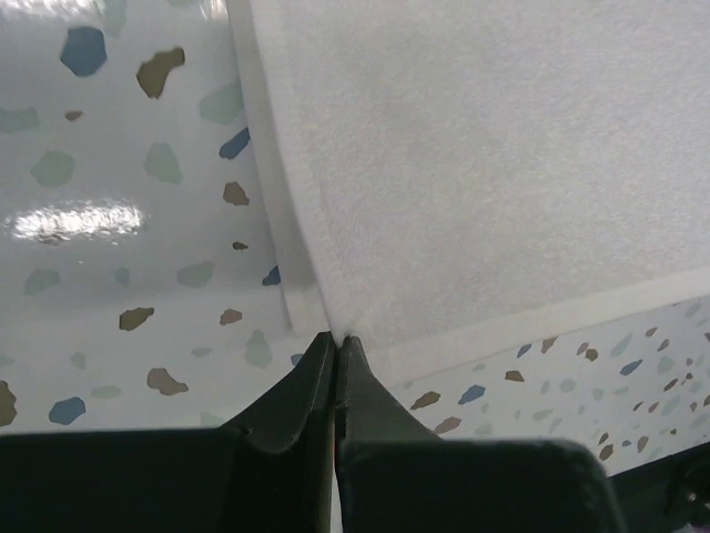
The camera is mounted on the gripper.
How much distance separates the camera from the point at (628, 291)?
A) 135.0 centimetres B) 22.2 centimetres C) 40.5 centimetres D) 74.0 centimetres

B)

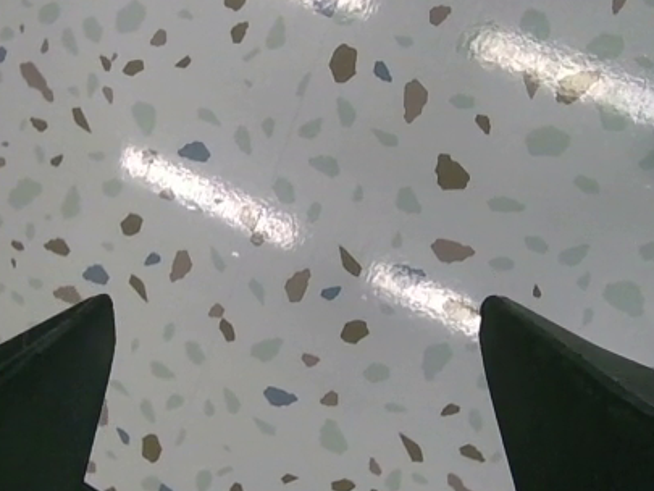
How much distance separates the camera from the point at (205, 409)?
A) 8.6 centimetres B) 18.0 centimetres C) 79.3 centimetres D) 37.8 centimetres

D)

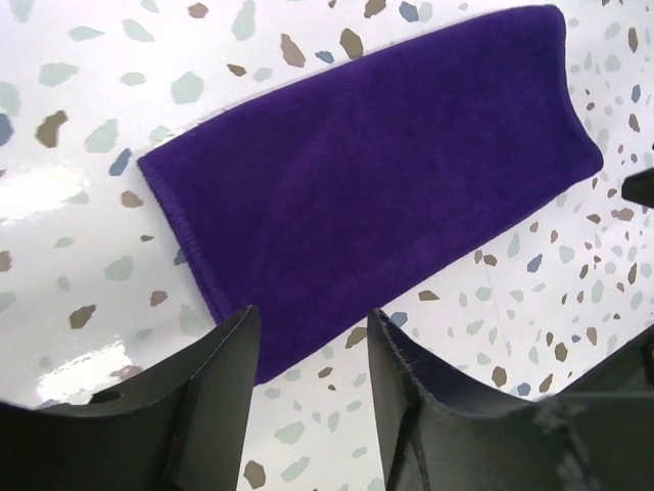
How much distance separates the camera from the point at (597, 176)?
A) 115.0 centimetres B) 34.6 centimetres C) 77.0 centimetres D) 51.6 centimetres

B)

